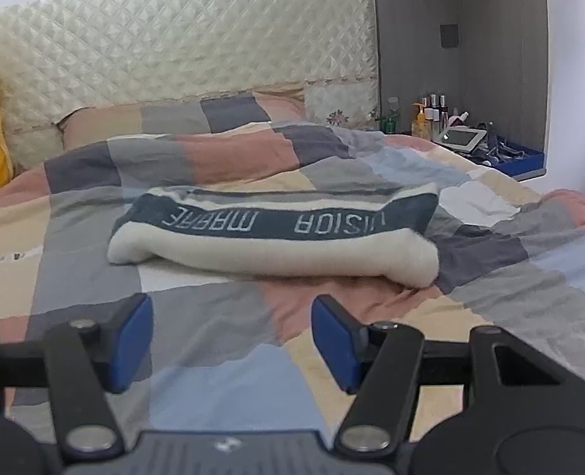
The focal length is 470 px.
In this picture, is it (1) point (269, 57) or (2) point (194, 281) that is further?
(1) point (269, 57)

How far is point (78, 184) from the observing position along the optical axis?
97.4 centimetres

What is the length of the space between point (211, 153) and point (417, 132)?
79.9 centimetres

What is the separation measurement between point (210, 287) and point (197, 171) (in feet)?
1.460

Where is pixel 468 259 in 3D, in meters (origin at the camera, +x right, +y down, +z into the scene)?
(0.263, 0.037, 0.667)

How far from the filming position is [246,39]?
1.329 metres

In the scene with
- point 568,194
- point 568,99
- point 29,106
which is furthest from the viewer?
point 568,99

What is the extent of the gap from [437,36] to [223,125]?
36.82 inches

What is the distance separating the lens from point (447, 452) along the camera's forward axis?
0.058 metres

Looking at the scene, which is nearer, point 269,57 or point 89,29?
point 89,29

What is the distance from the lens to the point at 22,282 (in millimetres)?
654

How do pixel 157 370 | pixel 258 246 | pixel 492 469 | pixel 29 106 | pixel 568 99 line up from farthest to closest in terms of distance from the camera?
pixel 568 99 → pixel 29 106 → pixel 258 246 → pixel 157 370 → pixel 492 469

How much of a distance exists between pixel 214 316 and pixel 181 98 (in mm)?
910

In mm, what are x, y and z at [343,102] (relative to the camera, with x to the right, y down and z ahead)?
(176, -443, 1507)

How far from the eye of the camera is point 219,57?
132.0 cm

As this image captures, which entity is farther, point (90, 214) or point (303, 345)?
point (90, 214)

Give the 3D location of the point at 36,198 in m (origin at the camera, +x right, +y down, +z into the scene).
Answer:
(-0.577, -0.080, 0.950)

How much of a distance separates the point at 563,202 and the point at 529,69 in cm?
83.0

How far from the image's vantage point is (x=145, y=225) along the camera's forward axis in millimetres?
709

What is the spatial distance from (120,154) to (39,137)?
405 mm

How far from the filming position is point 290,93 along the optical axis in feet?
4.680

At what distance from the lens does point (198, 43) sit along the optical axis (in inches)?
50.61

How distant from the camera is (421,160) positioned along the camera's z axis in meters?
1.093
